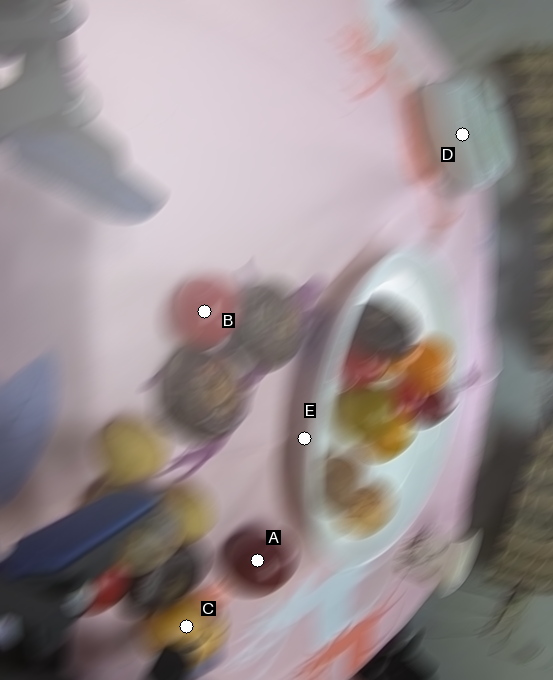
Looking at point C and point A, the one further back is point A.
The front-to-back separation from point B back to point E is 2.0 in.
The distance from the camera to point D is 11.7 in.
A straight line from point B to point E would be 3.7 in long.
